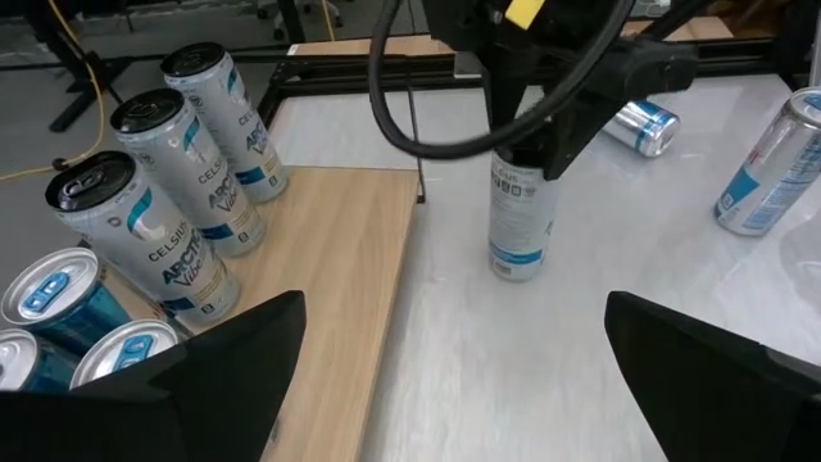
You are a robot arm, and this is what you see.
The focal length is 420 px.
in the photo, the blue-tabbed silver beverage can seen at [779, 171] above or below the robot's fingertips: above
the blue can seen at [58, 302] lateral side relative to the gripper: left
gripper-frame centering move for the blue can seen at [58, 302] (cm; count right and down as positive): -20.7, 5.6
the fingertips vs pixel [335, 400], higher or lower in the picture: higher
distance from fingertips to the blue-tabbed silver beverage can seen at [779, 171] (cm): 39.8
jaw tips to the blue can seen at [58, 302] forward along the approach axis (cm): 10.3
